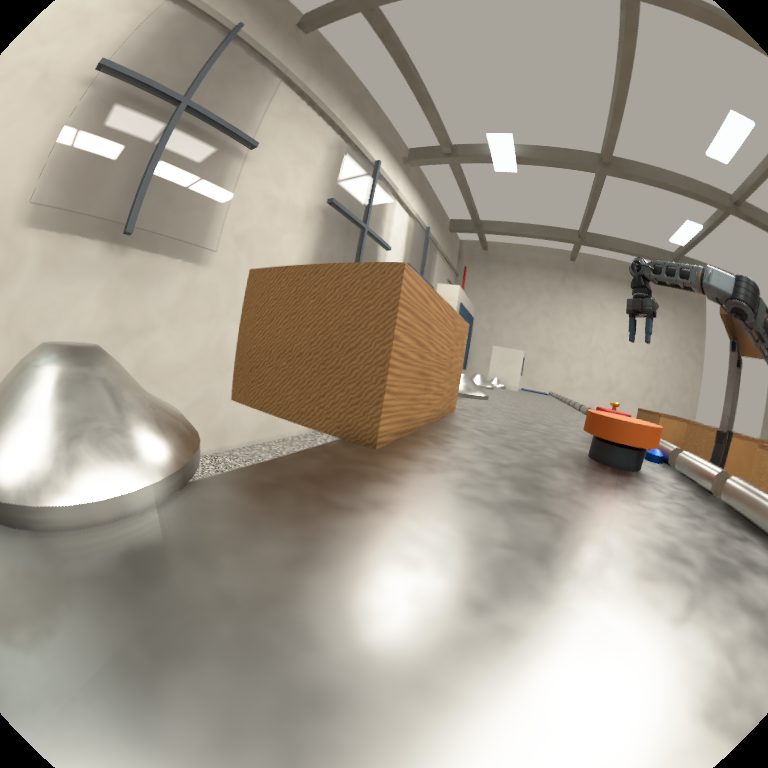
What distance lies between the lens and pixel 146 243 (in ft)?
4.658

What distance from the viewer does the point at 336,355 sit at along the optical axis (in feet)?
1.942

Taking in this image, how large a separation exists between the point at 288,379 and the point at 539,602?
0.605m

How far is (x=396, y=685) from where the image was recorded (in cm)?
11.0

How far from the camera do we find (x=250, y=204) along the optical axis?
6.853ft

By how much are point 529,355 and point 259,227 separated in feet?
23.455

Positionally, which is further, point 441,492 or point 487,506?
point 441,492

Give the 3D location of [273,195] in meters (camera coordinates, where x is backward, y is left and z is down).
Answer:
(-2.270, 1.000, -1.706)

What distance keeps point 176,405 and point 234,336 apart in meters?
0.751

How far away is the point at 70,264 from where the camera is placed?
0.983 metres

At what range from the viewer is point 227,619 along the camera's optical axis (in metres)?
0.134

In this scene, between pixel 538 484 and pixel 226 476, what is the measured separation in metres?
0.489

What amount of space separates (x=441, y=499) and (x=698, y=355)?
9.843 m

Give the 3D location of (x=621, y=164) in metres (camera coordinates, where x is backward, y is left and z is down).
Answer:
(-2.663, -3.496, -3.231)

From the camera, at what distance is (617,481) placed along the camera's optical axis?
0.498m

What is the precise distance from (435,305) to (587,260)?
856.5 cm

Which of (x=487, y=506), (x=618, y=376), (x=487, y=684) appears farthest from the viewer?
(x=618, y=376)

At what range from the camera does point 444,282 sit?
23.981ft

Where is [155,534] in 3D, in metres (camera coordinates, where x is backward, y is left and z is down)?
(-0.187, 0.195, 0.129)

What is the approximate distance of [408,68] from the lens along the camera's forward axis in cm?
215.5

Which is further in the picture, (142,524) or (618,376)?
(618,376)

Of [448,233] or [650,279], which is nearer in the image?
[650,279]

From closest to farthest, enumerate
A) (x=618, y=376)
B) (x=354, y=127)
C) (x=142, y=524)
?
(x=142, y=524) < (x=354, y=127) < (x=618, y=376)
